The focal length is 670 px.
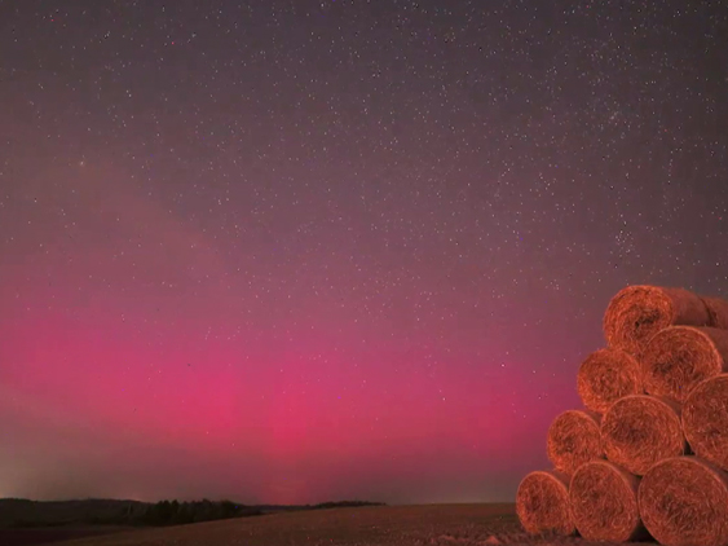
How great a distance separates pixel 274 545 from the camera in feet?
27.3

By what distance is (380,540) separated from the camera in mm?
8288

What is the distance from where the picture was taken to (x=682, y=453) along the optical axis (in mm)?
7327

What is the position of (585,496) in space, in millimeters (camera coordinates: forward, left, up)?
(8012, -2674, -2694)

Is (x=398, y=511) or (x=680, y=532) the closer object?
(x=680, y=532)

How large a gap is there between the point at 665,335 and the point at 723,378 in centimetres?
108

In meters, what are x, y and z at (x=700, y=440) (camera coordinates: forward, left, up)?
(7.04, -3.60, -1.79)

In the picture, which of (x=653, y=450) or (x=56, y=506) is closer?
(x=653, y=450)

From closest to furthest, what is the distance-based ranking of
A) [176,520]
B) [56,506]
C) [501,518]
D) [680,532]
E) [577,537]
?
[680,532], [577,537], [501,518], [176,520], [56,506]

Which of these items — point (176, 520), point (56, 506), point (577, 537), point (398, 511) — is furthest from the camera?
point (56, 506)

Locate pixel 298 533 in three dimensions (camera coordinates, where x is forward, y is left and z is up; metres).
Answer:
(9.56, 0.93, -3.69)

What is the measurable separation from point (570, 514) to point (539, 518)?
520mm

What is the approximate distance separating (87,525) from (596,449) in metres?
12.1

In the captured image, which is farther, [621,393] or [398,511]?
[398,511]

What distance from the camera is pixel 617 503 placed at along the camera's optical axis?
7653 millimetres

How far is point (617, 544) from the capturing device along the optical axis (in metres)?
7.38

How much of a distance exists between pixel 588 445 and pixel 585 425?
0.26 meters

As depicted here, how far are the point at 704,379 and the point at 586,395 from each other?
6.11ft

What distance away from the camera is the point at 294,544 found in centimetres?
843

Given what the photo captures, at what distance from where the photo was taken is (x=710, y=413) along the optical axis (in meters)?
6.99

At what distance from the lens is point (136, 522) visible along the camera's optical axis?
15.3 meters

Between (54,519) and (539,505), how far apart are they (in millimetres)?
13473

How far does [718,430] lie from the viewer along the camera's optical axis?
6870mm
